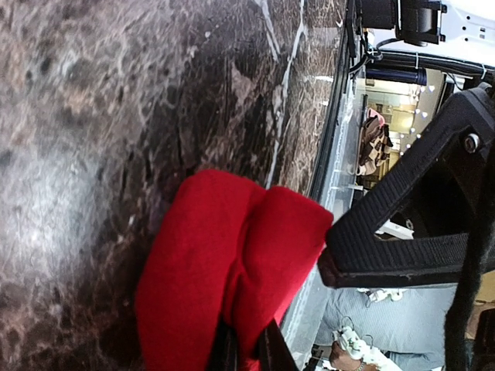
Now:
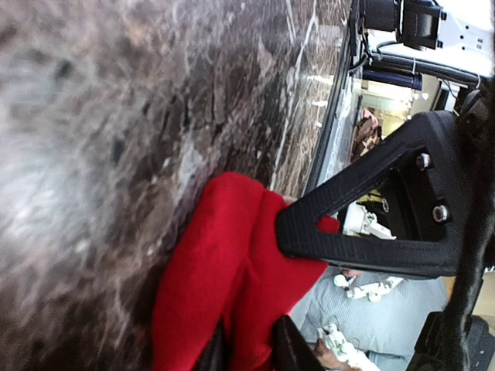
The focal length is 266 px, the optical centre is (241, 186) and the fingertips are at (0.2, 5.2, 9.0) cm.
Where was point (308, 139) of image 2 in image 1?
[305, 154]
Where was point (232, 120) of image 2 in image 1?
[206, 159]
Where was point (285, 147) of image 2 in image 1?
[277, 169]
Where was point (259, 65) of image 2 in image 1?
[235, 93]
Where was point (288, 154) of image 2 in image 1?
[282, 175]
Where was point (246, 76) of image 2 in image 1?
[219, 110]
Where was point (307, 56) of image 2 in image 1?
[296, 69]
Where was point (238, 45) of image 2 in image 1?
[205, 79]
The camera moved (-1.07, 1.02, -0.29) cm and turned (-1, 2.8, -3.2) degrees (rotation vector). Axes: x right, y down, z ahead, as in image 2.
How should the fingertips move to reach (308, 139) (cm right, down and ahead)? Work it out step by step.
Same point in image 1: (305, 154)
Lens distortion: small
Corrected for the turn = (305, 154) rotated by (1, -2.8, 3.2) degrees = (293, 153)
Disparity in x = 293 - 308 = -15 px
Pixels from centre = 293 - 241 = 52 px
Depth = (focal length * move right - pixels from centre * move ahead) / disparity = (266 * (-1.07) - 52 * (-0.29)) / (-15) = (-284.62 - (-15.08)) / (-15) = -269.54 / (-15) = 18.0 cm
Right of the camera ~ 4.7 cm
Down from the camera ~ -3.3 cm
From the fingertips = (right, down, depth) - fingertips = (4.7, -3.3, 18.0) - (0.2, 5.2, 9.0) = (4.5, -8.5, 9.0) cm
Would the fingertips close on that exact spot? no
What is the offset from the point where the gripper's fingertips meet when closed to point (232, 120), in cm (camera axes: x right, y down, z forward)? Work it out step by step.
Same point in image 1: (206, 159)
Lens distortion: small
Corrected for the turn = (206, 159) rotated by (1, -2.8, 3.2) degrees = (194, 152)
Disparity in x = 194 - 232 = -38 px
Pixels from centre = 194 - 241 = -47 px
Depth = (focal length * move right - pixels from centre * move ahead) / disparity = (266 * (-1.07) - (-47) * (-0.29)) / (-38) = (-284.62 - 13.63) / (-38) = -298.25 / (-38) = 7.8 cm
Right of the camera = (x - centre x) * depth / focal length = (232 - 241) * 7.8 / 266 = -0.3 cm
Down from the camera = (y - centre y) * depth / focal length = (120 - 186) * 7.8 / 266 = -1.9 cm
From the fingertips = (right, down, depth) - fingertips = (-0.3, -1.9, 7.8) - (0.2, 5.2, 9.0) = (-0.5, -7.1, -1.2) cm
Would the fingertips close on that exact spot? no
